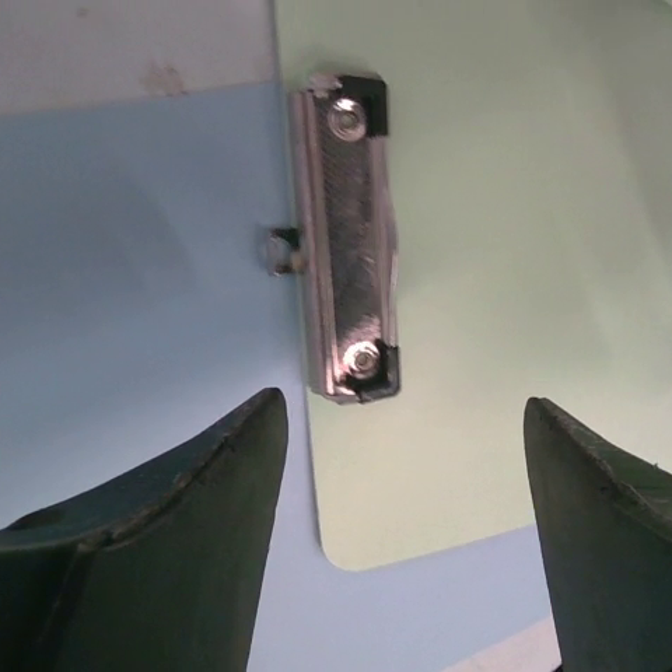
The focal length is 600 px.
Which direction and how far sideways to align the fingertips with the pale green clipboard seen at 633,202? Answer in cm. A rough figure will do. 9 cm right to line up with the pale green clipboard.
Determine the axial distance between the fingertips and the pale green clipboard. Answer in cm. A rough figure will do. The pale green clipboard is 10 cm ahead.
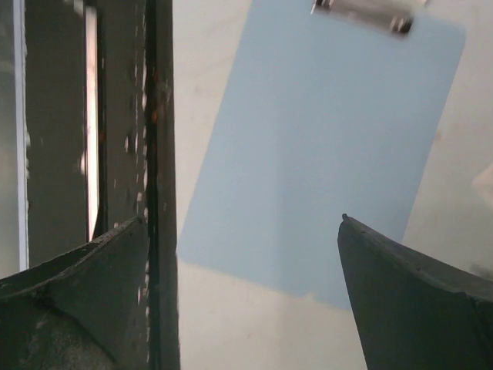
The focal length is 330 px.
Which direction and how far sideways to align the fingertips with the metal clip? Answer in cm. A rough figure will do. 14 cm right to line up with the metal clip.
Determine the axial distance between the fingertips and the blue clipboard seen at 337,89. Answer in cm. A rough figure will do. The blue clipboard is 20 cm ahead.
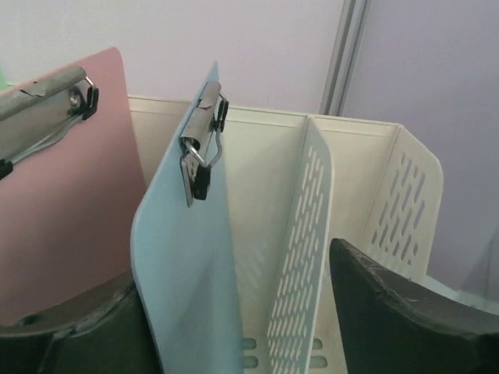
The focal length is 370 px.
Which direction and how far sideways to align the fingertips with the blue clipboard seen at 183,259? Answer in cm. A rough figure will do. 3 cm left to line up with the blue clipboard seen at 183,259.
